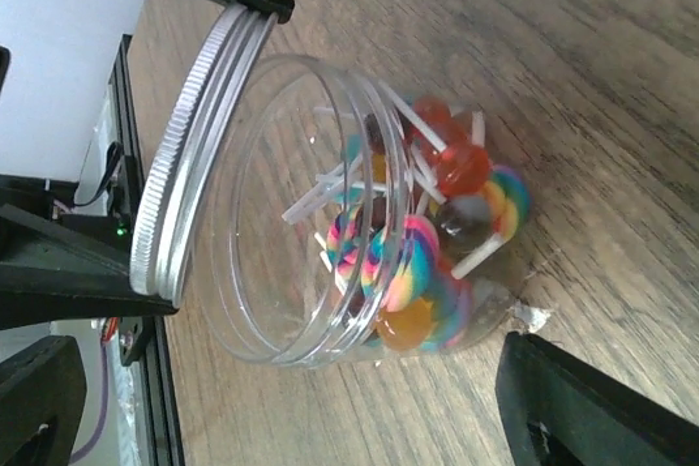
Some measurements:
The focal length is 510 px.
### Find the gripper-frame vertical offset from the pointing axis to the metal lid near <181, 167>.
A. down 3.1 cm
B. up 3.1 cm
B

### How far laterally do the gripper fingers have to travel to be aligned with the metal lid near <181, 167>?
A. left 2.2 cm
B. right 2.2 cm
A

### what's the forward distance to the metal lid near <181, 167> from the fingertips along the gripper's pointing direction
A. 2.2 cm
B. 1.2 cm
A

